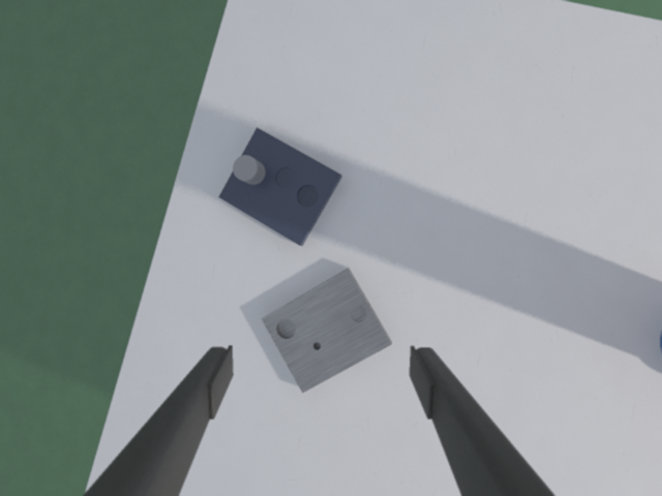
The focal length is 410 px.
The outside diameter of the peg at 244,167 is 0.027 m.
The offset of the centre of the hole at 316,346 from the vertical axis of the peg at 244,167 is 0.205 m.
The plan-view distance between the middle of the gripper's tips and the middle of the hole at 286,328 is 0.116 m.
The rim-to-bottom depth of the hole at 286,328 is 0.010 m.
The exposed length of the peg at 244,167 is 0.027 m.
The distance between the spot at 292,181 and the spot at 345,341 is 0.186 m.
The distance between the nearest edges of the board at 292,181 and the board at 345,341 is 0.047 m.
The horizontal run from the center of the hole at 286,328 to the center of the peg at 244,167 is 0.178 m.
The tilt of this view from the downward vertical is 9 degrees.
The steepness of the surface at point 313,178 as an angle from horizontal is 0 degrees.
